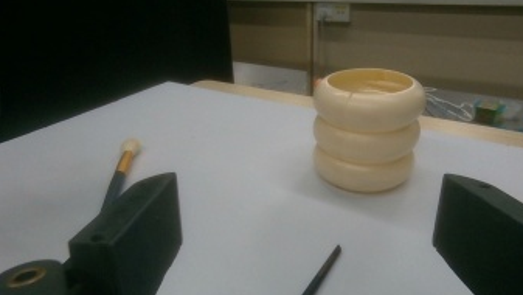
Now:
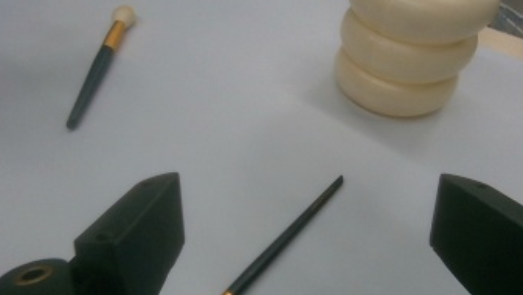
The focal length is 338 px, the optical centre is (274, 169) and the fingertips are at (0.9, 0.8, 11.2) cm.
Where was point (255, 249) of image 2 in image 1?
out of view
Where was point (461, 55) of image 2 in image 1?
[410, 136]
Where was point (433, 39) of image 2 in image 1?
[385, 127]
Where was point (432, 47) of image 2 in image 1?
[386, 133]
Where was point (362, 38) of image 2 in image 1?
[332, 135]
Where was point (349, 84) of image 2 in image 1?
[329, 172]
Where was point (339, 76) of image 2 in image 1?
[318, 168]
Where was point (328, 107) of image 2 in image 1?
[314, 193]
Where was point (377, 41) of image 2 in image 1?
[344, 135]
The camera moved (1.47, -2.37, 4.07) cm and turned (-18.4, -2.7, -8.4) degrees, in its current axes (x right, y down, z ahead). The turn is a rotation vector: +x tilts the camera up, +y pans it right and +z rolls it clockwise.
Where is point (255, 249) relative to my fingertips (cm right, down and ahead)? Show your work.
In image 1: out of view, so can't triangulate
Depth ≈ 19.9 cm
Right of the camera = (x − centre x) × depth / focal length = (255 − 274) × 19.9 / 338 = -1.1 cm
Down from the camera = (y − centre y) × depth / focal length = (249 − 169) × 19.9 / 338 = 4.7 cm
From the fingertips = (right, down, depth) − fingertips = (-1.1, 4.7, 19.9) − (0.9, 0.8, 11.2) = (-2.0, 3.9, 8.7) cm
Between the fingers? no
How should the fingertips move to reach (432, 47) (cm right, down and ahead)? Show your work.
In image 1: (386, 133)
Lens distortion: small, but the shift is too small to rely on once the turn is undone
Depth ≈ 22.5 cm
Right of the camera = (x − centre x) × depth / focal length = (432 − 274) × 22.5 / 338 = 10.5 cm
Down from the camera = (y − centre y) × depth / focal length = (47 − 169) × 22.5 / 338 = -8.1 cm
From the fingertips = (right, down, depth) − fingertips = (10.5, -8.1, 22.5) − (0.9, 0.8, 11.2) = (9.6, -8.9, 11.3) cm
Between the fingers? no
